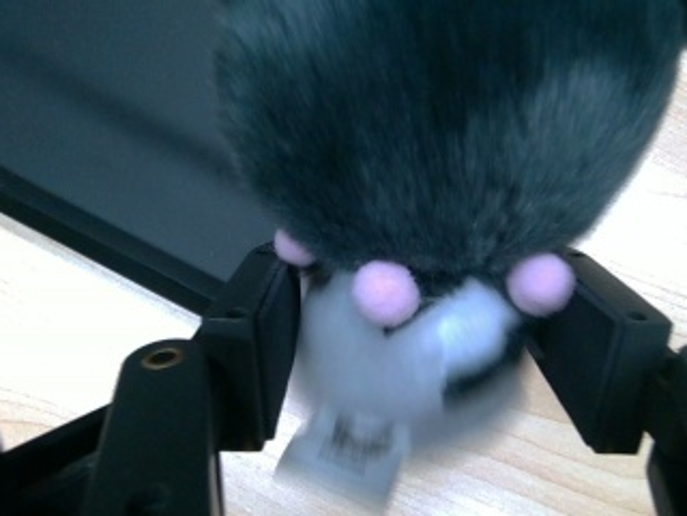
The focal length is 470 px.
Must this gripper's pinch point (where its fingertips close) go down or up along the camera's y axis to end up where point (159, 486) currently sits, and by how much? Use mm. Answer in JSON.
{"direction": "down", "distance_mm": 18}

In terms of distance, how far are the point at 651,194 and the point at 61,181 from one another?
0.837 feet

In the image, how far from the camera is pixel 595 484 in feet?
0.603

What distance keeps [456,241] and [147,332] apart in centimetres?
16.8

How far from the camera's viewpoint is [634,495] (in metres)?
0.182

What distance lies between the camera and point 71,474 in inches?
2.51

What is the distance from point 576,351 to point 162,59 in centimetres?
20.5

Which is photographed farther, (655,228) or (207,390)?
(655,228)

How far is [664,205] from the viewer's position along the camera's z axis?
189mm

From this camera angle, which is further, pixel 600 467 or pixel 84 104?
pixel 84 104

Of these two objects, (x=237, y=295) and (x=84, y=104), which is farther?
(x=84, y=104)

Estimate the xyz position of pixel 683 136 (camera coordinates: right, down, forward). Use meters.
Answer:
(0.146, -0.052, 0.190)

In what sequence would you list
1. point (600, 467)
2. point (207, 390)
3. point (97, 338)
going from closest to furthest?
point (207, 390) → point (600, 467) → point (97, 338)

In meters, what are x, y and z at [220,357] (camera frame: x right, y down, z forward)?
(-0.020, 0.016, 0.076)

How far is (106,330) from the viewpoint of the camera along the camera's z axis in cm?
20.7

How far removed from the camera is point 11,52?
21.5cm

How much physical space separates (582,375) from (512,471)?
132 millimetres

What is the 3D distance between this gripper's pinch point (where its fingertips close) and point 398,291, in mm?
35

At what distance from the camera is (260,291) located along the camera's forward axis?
0.083 meters

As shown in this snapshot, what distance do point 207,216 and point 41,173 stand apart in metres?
0.077

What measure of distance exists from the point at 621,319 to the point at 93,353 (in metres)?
0.206

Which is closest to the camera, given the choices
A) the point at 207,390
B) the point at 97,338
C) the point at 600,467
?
the point at 207,390

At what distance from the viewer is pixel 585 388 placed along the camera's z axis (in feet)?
0.253

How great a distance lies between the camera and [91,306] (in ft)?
0.682

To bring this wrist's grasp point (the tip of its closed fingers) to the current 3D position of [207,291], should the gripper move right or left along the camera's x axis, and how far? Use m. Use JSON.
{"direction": "left", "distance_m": 0.073}

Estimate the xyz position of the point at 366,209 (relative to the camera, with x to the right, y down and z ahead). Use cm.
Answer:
(0.4, -0.8, 7.7)

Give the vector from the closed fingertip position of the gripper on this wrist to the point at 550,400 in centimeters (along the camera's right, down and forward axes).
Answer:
(7.0, 5.3, 7.6)
